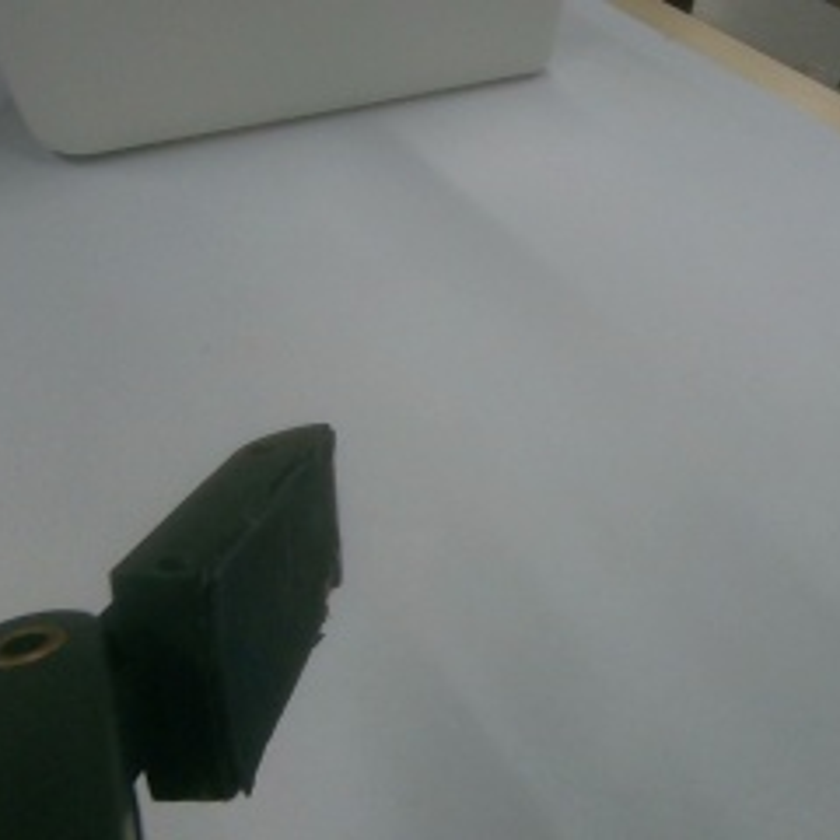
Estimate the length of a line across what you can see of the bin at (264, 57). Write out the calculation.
Actual span ≈ 23.7 cm
Edges: (5, 78), (512, 78)
Span in the image = 512 - 5 = 507 px
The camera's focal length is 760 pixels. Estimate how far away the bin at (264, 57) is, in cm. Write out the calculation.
Depth = focal length * actual span / span in the image = 760 * 23.7 / 507 = 35.5 cm
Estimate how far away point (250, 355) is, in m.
0.25
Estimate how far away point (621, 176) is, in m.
0.36
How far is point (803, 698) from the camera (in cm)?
19.0
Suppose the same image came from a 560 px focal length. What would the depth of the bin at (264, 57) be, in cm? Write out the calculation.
Depth = focal length * actual span / span in the image = 560 * 23.7 / 507 = 26.2 cm
